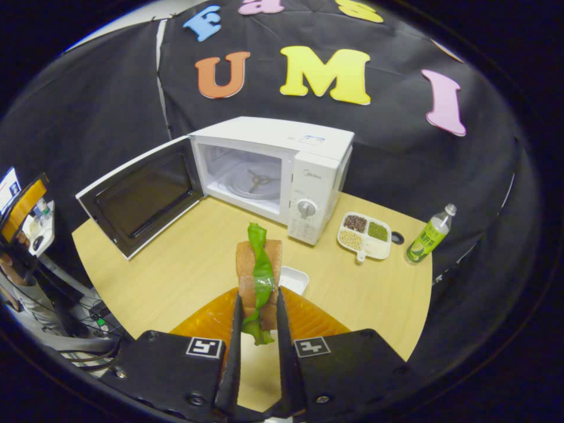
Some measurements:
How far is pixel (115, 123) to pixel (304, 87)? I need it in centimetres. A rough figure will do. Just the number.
105
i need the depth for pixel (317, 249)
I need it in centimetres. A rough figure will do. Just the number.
48
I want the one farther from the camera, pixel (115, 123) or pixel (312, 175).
pixel (115, 123)
